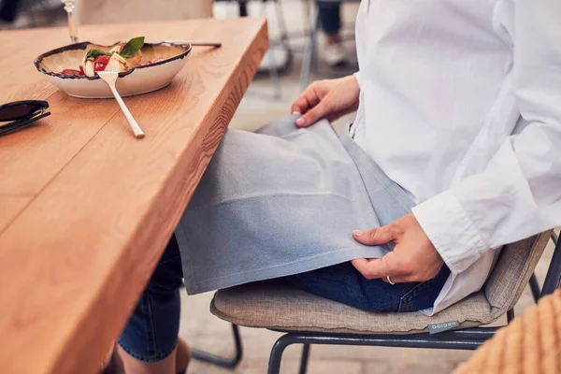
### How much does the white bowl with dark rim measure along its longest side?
around 0.21 m

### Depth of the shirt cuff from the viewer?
around 1.28 m

